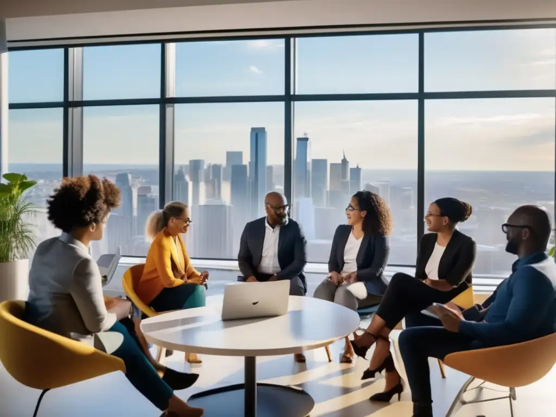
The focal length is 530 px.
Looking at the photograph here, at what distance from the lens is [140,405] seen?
332 centimetres

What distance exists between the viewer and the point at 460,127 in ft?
17.7

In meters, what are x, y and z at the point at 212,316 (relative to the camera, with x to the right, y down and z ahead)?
(-0.38, 0.62, 3.04)

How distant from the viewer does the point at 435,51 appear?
17.6ft

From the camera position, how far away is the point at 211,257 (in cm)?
597

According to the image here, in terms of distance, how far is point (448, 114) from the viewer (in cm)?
540

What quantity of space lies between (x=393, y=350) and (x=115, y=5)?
13.1ft

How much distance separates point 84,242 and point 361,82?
12.0 ft

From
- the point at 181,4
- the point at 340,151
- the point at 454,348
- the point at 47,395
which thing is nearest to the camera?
the point at 454,348

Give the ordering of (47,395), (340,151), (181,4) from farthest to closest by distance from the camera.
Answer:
(340,151)
(181,4)
(47,395)

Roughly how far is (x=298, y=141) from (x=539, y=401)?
3.35 m

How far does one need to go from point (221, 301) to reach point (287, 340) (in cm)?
104

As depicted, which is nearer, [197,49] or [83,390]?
[83,390]

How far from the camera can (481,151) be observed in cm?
540

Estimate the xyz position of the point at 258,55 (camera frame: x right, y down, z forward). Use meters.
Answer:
(-0.21, -1.66, 5.74)

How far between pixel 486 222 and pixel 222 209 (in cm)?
280

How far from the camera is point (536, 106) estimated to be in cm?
528

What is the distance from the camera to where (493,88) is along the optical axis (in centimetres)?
532

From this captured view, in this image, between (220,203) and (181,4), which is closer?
(181,4)

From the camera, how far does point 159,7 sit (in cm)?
475

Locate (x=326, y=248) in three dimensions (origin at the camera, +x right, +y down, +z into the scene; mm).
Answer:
(521, 428, 5664)

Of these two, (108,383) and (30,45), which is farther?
(30,45)

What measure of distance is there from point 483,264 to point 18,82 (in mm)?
5673
